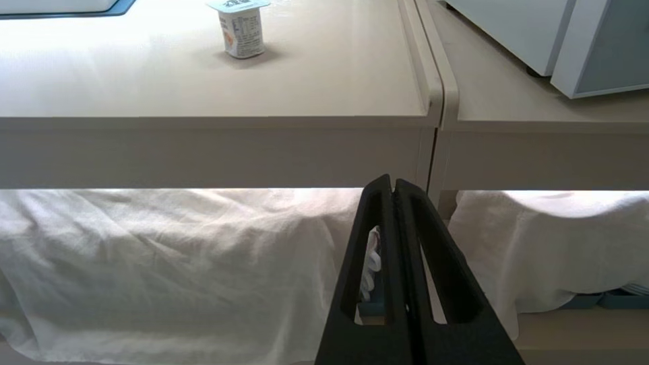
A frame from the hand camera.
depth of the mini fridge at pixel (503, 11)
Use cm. Maybe 54.4cm.
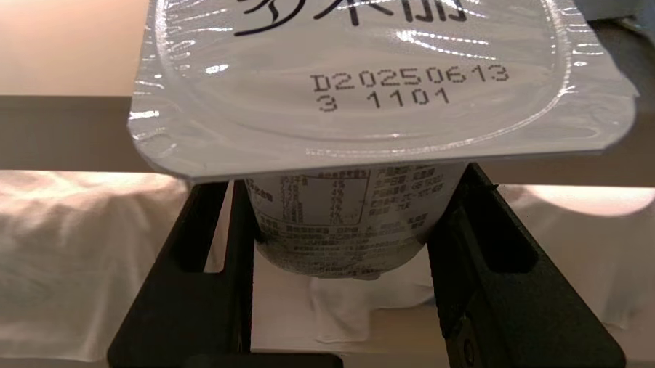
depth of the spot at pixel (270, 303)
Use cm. Maybe 82.1cm.
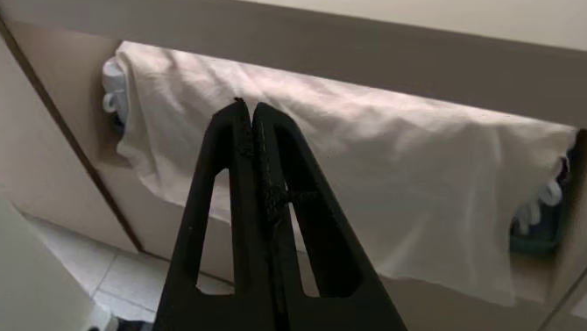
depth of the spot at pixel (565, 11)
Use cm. Maybe 52.6cm.
